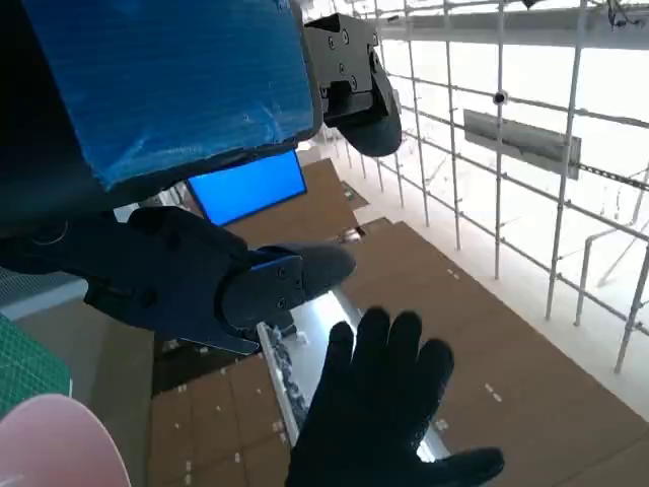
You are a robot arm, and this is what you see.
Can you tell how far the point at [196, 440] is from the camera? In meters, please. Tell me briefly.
The point at [196, 440] appears at a camera distance of 2.140 m.
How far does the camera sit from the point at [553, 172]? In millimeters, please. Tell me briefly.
In camera coordinates, the point at [553, 172] has a depth of 2830 mm.
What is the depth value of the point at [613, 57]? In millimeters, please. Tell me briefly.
Measured from the camera, the point at [613, 57] is 2204 mm away.
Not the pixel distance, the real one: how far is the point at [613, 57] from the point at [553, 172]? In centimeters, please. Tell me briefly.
The distance of the point at [613, 57] from the point at [553, 172] is about 82.2 cm.
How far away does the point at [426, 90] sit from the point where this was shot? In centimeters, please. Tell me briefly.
Seen from the camera, the point at [426, 90] lies at a depth of 388.3 cm.
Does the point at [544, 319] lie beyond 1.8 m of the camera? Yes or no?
yes
